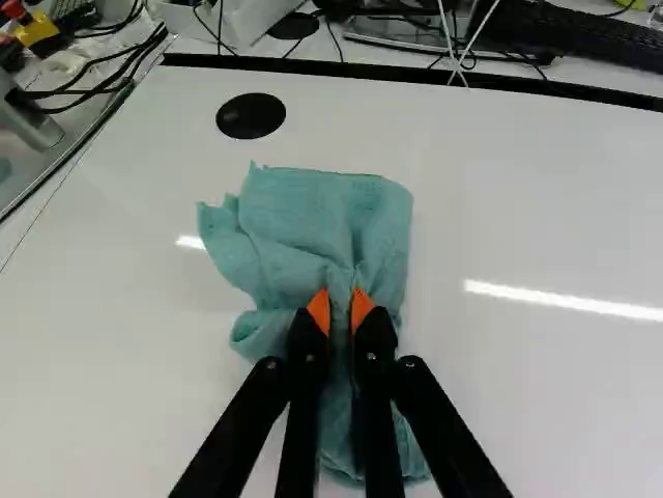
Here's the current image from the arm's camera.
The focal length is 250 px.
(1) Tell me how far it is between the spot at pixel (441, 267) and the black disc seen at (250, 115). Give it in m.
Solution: About 0.298 m apart.
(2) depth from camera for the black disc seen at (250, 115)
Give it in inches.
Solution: 12.5 in.
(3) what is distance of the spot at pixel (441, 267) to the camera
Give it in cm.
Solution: 22.8 cm or so.
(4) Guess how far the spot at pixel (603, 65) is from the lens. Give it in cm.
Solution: Depth: 35.4 cm.
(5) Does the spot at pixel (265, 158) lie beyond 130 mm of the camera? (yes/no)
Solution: Yes
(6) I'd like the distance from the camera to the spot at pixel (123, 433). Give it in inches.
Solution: Roughly 6.8 in.
